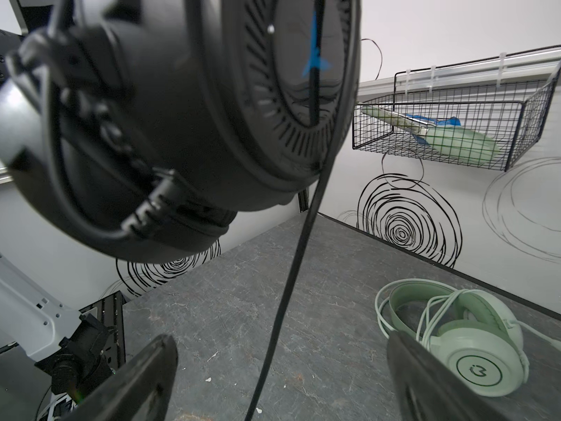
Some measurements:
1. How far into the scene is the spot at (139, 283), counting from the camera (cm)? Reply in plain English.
Close to 74.9 cm.
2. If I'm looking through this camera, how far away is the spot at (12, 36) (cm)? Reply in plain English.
Looks like 22.8 cm.
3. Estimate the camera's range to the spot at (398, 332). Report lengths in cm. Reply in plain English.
About 8.9 cm from the camera.
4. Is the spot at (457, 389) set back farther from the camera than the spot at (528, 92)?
no
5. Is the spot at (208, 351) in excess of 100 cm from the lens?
no
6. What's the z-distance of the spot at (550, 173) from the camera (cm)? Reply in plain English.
Maybe 41.9 cm.
